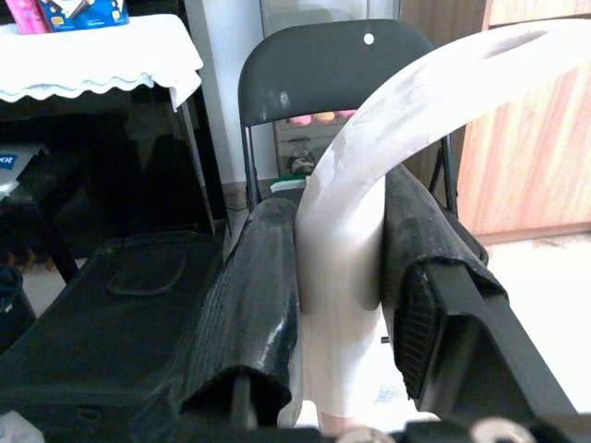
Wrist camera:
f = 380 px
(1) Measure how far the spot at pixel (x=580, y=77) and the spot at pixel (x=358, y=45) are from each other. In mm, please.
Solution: 587 mm
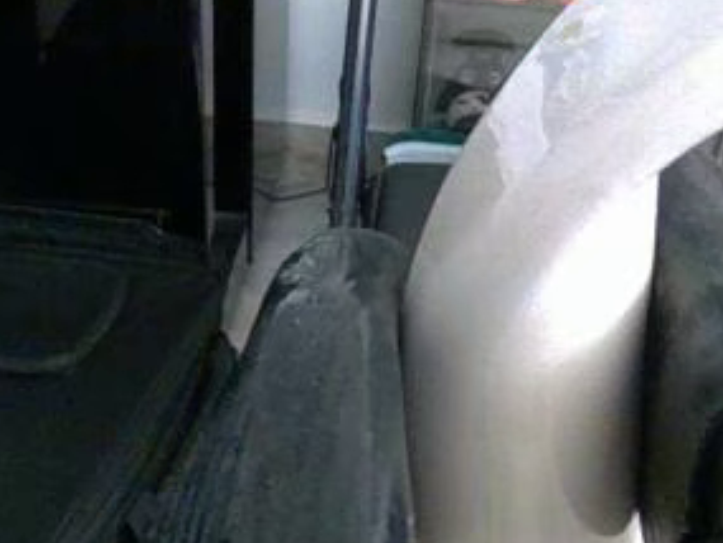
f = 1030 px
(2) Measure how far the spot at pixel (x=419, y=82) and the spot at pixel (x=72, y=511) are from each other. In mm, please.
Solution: 680 mm
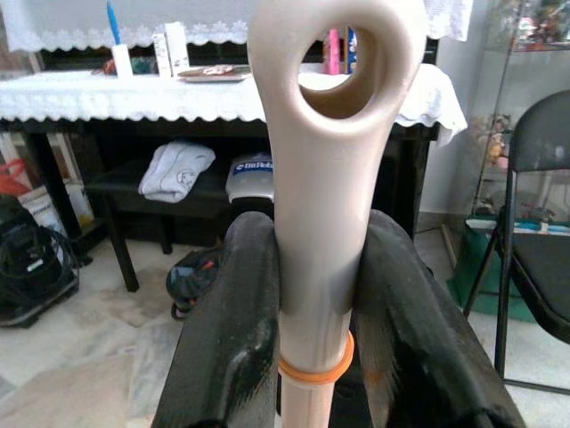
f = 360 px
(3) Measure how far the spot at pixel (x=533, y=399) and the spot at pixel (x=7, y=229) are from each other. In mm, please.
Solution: 1510 mm
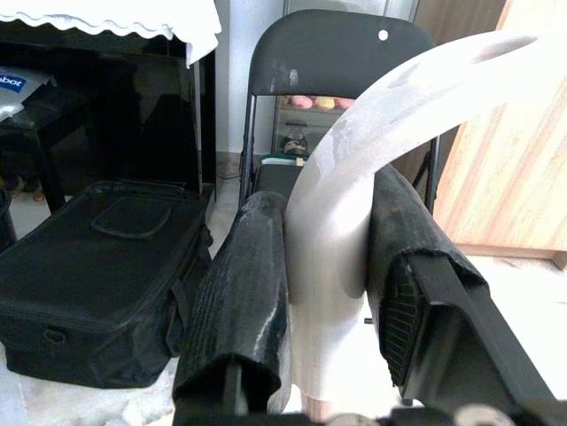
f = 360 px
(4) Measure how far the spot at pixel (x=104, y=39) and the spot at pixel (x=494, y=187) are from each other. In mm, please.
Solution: 1082 mm
